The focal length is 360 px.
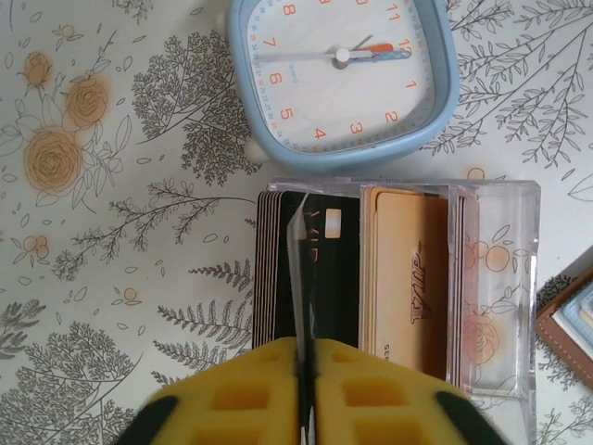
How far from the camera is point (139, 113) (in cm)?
20.6

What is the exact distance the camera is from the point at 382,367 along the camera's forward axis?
72 millimetres

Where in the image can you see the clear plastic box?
[492,278]

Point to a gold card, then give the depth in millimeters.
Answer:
[412,278], 140 millimeters

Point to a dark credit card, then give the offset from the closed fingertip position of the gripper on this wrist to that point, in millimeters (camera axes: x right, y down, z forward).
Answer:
[337,287], offset (12, -11, 39)

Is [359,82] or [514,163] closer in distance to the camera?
[359,82]

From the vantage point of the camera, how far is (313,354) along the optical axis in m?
0.079

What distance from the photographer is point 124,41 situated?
0.207 metres

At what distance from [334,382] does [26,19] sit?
0.897ft

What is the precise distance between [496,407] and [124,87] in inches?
10.42

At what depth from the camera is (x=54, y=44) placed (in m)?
0.214

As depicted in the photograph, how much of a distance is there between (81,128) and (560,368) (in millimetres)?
289

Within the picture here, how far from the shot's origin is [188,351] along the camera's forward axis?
0.666ft

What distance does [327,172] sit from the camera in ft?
0.498

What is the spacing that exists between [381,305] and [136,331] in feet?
0.491

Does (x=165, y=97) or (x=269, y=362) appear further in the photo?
(x=165, y=97)

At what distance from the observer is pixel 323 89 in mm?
157

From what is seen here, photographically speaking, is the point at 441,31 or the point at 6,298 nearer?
the point at 441,31

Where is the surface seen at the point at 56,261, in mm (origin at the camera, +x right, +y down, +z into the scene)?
(-146, 23, 215)

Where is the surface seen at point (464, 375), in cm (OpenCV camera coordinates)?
(6.1, 5.6, 13.3)
